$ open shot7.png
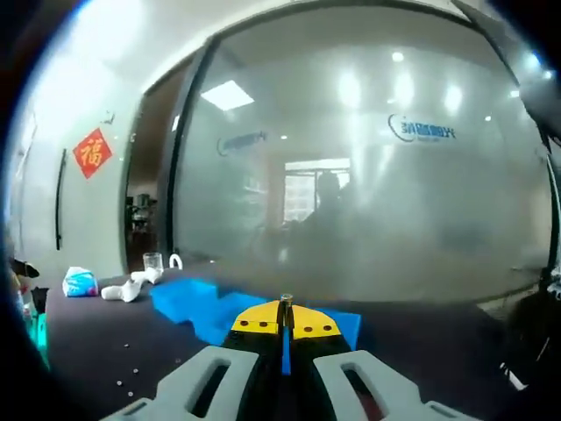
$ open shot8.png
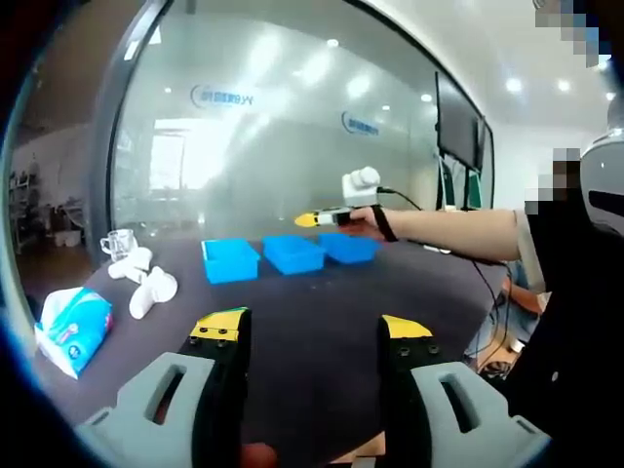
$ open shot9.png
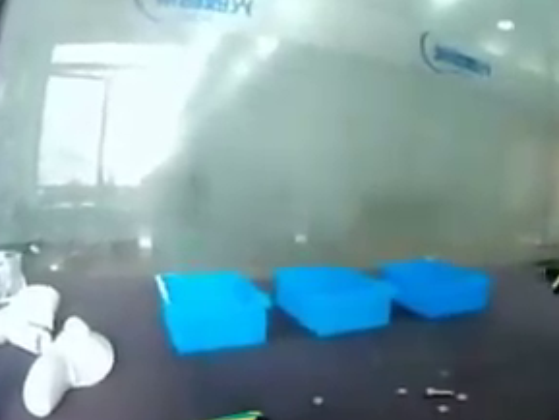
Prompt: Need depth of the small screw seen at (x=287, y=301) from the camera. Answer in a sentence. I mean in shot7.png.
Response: It's 112 mm away.

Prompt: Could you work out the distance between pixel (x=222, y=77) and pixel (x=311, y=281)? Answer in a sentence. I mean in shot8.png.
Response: I get 748 mm.

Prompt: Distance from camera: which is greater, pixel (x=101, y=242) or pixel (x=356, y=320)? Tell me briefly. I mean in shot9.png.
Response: pixel (x=101, y=242)

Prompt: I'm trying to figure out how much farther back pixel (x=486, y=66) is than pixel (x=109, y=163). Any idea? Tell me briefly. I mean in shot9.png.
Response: 257 mm, approximately.

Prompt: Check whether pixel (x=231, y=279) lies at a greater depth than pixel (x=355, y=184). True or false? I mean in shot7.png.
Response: true

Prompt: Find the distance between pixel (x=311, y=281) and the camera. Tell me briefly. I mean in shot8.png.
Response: 437 mm, roughly.

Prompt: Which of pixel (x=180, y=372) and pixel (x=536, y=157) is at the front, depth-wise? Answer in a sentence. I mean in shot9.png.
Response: I'd say pixel (x=180, y=372).

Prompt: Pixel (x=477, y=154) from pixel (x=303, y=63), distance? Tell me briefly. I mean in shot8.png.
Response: approx 1090 mm

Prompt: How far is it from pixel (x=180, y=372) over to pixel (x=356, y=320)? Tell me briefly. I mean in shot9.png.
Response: About 230 mm.

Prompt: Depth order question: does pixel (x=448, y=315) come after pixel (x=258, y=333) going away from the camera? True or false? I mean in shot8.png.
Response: true

